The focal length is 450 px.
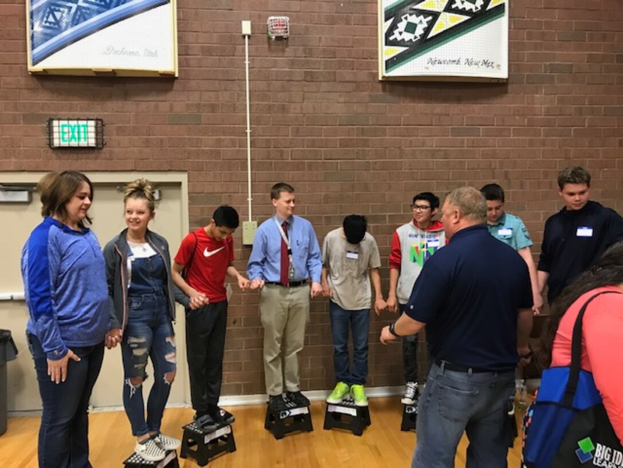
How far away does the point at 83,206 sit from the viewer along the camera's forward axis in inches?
85.7

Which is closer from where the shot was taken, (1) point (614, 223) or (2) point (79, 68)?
(1) point (614, 223)

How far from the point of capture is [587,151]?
156 inches

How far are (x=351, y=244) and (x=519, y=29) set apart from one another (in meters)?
2.39

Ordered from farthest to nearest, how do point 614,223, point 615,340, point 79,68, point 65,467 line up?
point 79,68 > point 614,223 > point 65,467 > point 615,340

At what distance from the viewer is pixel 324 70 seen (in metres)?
3.70

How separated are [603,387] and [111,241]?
232 centimetres

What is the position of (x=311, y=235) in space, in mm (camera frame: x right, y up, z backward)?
(2, -11, -3326)

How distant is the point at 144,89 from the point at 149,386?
2386mm

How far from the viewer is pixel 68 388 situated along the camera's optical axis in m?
2.12

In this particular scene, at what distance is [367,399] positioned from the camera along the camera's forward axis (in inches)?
142

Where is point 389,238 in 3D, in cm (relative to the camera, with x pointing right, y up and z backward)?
(66, -4, -381)

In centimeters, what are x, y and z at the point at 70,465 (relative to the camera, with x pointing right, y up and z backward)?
(-123, -118, -231)

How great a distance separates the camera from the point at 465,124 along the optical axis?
386 centimetres

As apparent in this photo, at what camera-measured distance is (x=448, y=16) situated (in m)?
3.75

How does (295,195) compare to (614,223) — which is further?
(295,195)

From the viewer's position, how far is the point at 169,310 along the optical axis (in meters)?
2.59

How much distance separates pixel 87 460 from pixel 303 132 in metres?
2.65

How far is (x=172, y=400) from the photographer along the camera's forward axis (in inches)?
148

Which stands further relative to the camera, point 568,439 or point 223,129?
point 223,129

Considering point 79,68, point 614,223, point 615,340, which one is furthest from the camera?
point 79,68

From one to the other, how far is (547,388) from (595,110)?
11.1 feet

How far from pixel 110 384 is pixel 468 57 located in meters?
3.99
